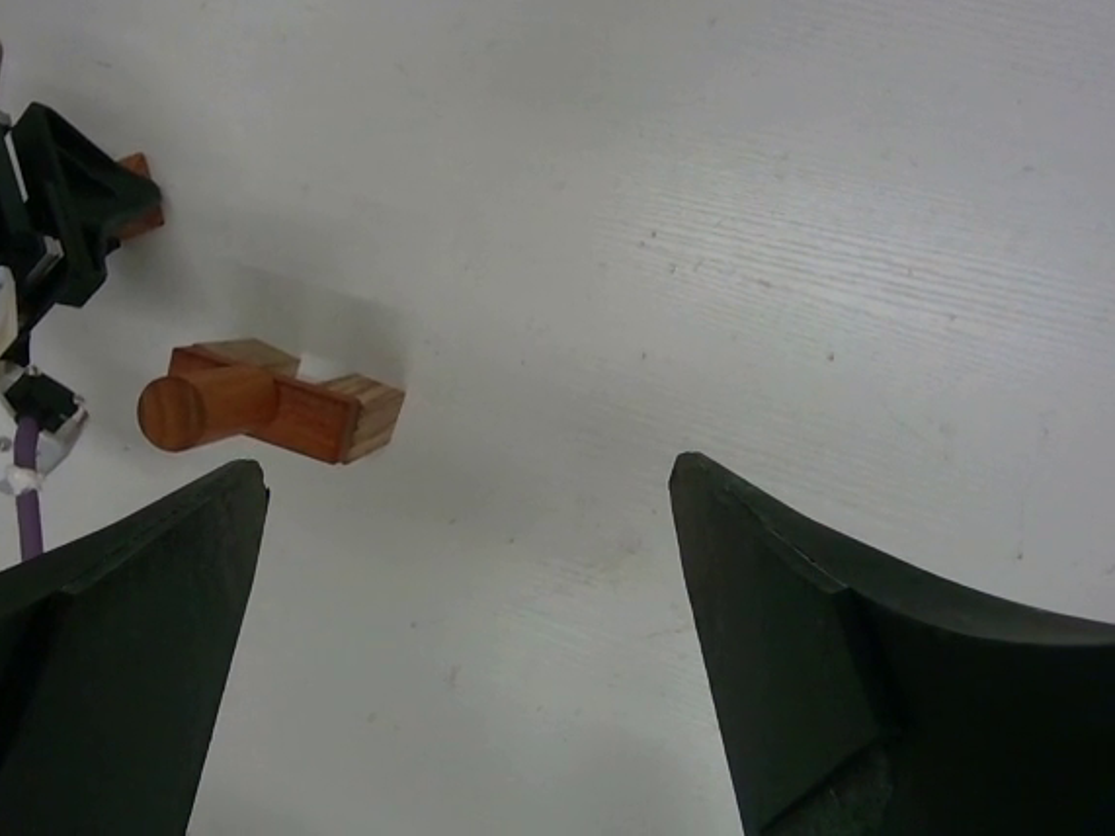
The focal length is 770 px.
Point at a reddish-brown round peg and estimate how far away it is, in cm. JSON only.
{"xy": [188, 411], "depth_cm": 28.4}
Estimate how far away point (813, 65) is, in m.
0.35
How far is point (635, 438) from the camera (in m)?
0.38
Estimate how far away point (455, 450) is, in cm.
40.3
